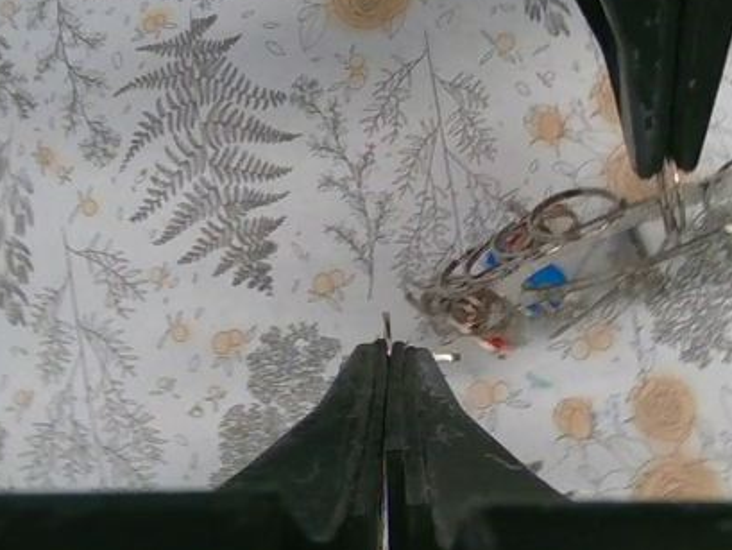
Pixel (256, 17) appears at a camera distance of 41.4cm.
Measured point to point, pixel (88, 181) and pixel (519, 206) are 23.3cm apart.
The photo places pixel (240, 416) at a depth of 38.7cm.
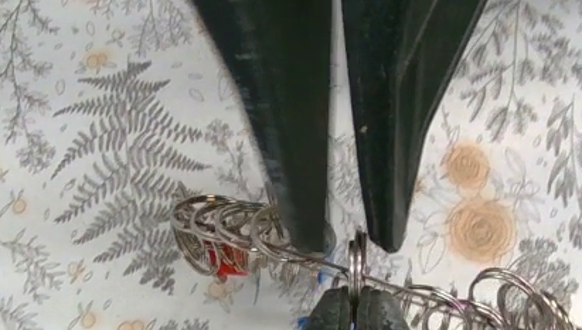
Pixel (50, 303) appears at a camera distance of 38.4cm.
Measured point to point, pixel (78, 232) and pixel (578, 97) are 32.9cm apart.
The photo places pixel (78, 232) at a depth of 39.7cm.
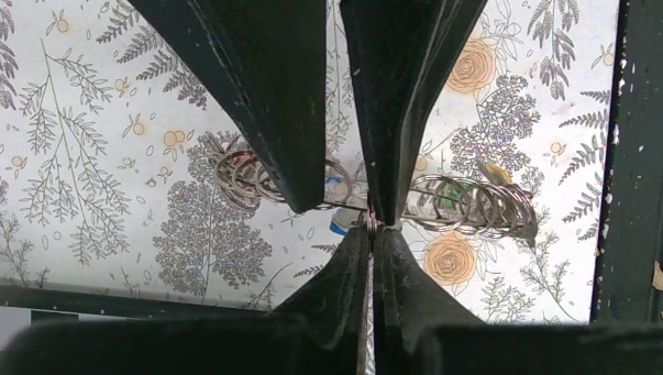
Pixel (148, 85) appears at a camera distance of 35.9cm.
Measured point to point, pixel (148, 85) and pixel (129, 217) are 10.1cm apart.
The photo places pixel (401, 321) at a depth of 7.4cm.
